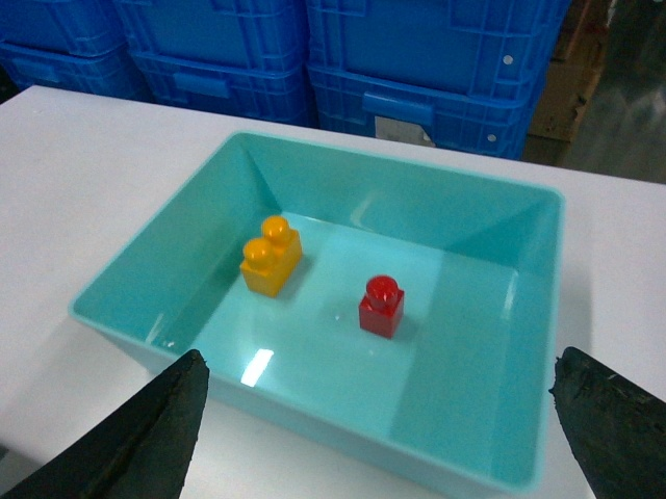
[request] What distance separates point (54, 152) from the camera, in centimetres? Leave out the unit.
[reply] 61.0
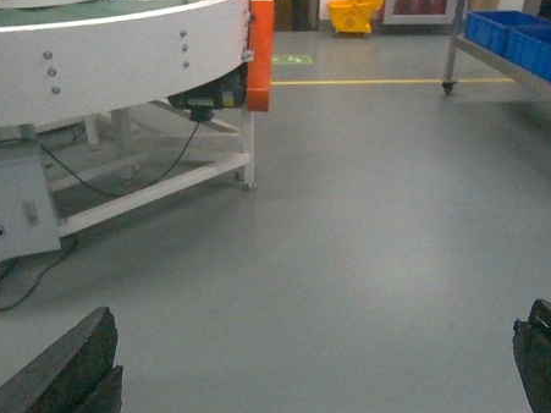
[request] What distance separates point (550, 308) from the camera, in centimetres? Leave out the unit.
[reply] 10.3
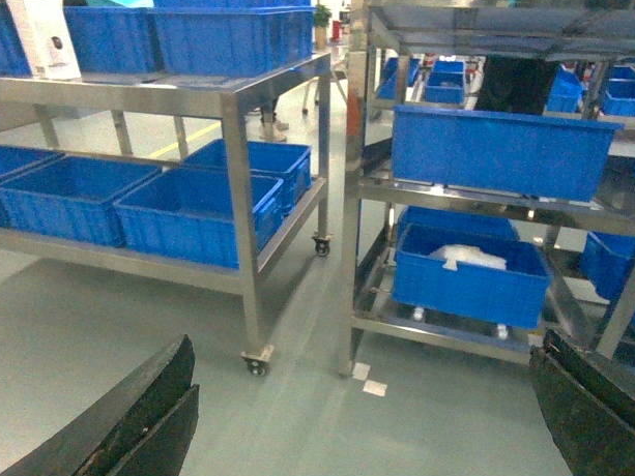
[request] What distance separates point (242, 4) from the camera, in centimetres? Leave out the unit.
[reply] 110.6
